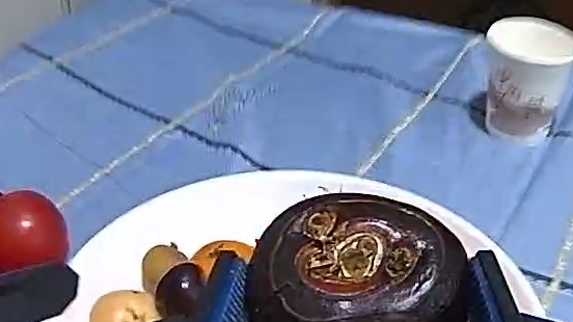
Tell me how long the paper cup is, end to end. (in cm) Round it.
roughly 10 centimetres
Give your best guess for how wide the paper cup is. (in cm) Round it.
roughly 6 centimetres
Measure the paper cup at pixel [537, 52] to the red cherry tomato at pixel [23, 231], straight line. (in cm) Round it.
roughly 40 centimetres
